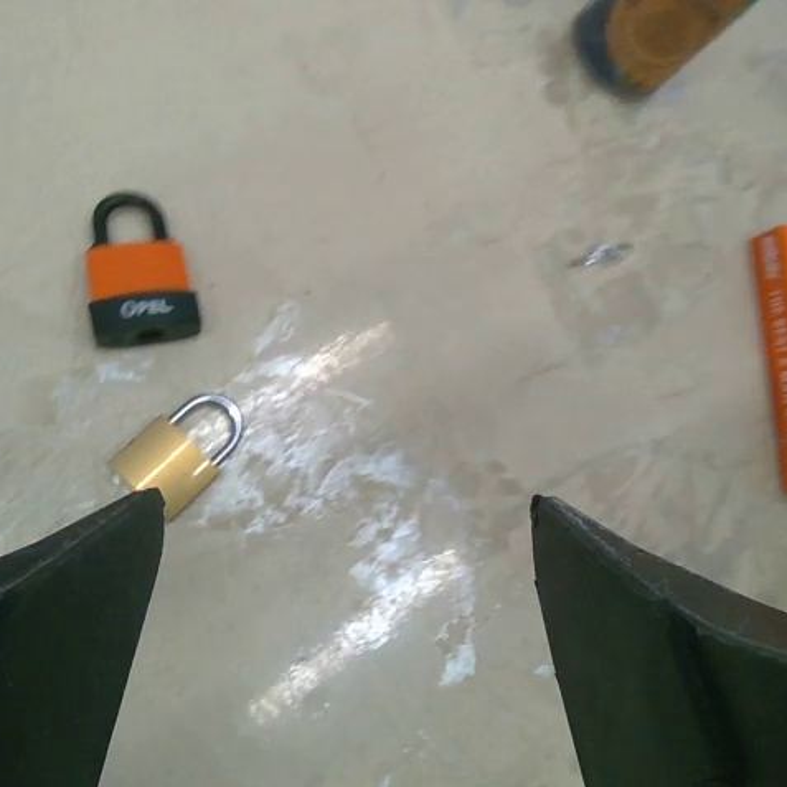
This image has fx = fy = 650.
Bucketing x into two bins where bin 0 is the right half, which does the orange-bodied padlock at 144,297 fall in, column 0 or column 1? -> column 1
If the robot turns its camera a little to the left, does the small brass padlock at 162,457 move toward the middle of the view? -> yes
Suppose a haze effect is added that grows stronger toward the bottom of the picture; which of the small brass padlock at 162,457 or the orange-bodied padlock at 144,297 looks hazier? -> the small brass padlock
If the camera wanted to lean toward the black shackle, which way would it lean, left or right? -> left
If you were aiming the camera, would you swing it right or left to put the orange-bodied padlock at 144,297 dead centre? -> left
